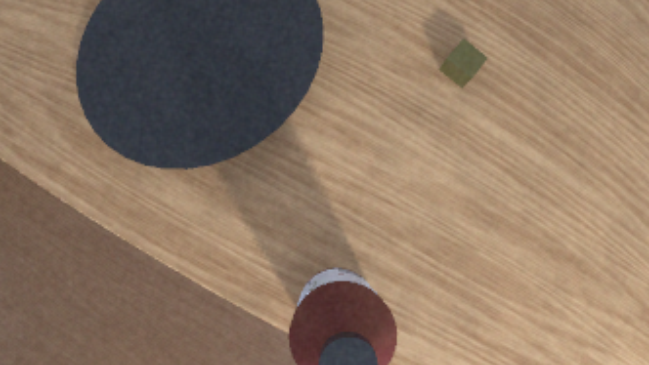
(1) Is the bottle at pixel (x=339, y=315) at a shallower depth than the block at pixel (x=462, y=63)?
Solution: yes
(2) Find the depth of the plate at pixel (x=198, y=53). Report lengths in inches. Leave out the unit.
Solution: 16.4
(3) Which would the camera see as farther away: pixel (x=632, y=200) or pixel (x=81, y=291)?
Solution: pixel (x=81, y=291)
